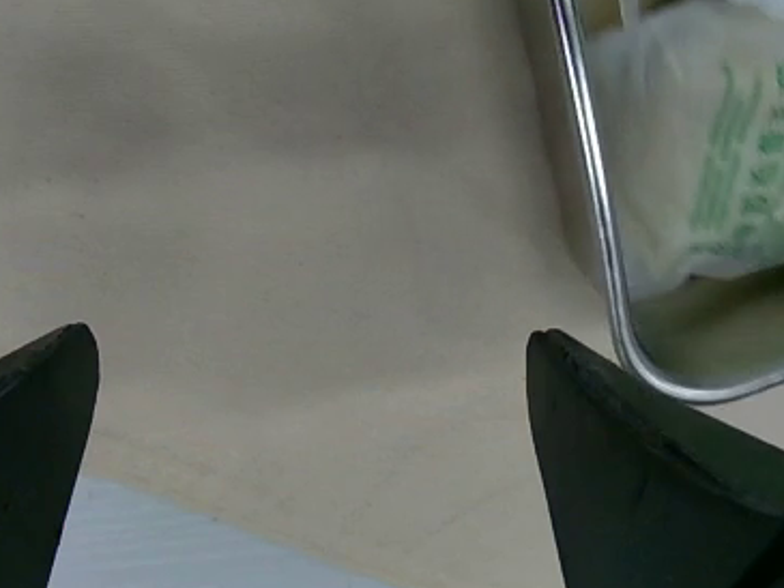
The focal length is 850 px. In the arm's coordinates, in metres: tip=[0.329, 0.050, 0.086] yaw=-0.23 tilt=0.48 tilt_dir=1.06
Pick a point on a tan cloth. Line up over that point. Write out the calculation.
Tan cloth: pixel (110, 24)
Where the gripper would land: (286, 203)
Offset right in the picture ≈ -0.038 m
Offset up in the picture ≈ 0.045 m
Picture right, in the arm's axes = (cos(yaw), sin(yaw)) = (cos(-0.23), sin(-0.23)) = (0.974, -0.228)
Picture up, in the arm's axes = (-sin(yaw), cos(yaw)) = (0.228, 0.974)
Move = offset right * picture right + offset up * picture up = -0.038 * (0.974, -0.228) + 0.045 * (0.228, 0.974) = (-0.027, 0.052) m
Target = tip + move = (0.329, 0.050) + (-0.027, 0.052) = (0.302, 0.102) m
Distance to move = sqrt((-0.027)^2 + 0.052^2) = 0.059 m
Already lined up (within 0.02 m)? 0.059 >= 0.02, so no
